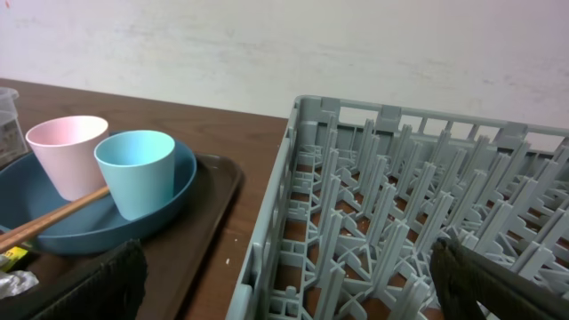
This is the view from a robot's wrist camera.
Are my fingertips within 24 in of the chopstick?
Yes.
Give the along-axis distance from the fingertip plane to the pink cup.
7.5 in.
The brown tray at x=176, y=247: nearer than 3.8 in to the end effector's fingertips?
No.
The gripper needs to line up with the pink cup; what side-to-side move does that take?
Left 8.9 in.
